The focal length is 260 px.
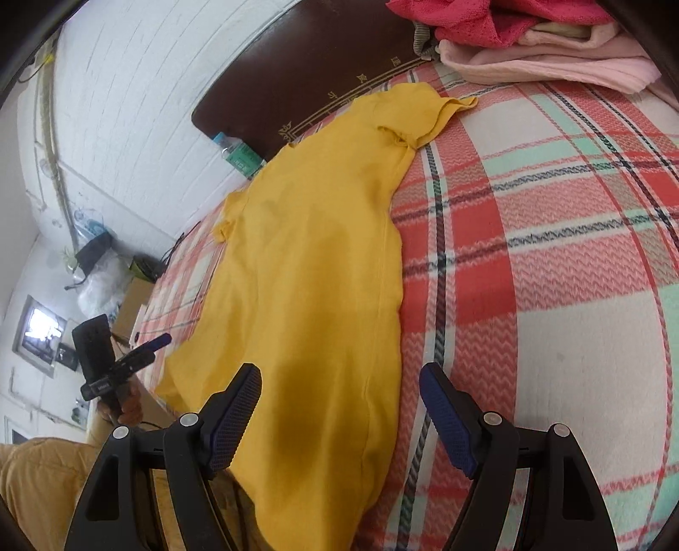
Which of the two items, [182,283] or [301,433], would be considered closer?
[301,433]

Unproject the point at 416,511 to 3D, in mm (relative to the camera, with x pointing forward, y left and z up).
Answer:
(86, -34, -98)

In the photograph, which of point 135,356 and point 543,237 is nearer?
point 543,237

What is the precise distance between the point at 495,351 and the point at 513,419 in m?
0.032

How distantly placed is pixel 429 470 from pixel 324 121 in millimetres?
536

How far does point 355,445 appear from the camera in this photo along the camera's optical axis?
0.117m

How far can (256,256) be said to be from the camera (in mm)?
291

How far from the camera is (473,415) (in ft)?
0.251

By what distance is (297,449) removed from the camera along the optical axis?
12.5 centimetres

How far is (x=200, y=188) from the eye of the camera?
2.356 feet

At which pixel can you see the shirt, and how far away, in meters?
(314,263), 0.191 meters

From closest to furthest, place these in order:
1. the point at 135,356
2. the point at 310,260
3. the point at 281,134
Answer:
the point at 310,260 < the point at 135,356 < the point at 281,134

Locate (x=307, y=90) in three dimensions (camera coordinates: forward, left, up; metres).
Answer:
(0.402, 0.069, 0.415)

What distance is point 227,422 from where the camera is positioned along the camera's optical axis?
0.245ft

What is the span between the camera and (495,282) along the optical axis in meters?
0.116

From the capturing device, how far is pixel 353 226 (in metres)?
0.196

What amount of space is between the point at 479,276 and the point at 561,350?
59 millimetres

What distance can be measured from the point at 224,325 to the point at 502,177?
0.939ft
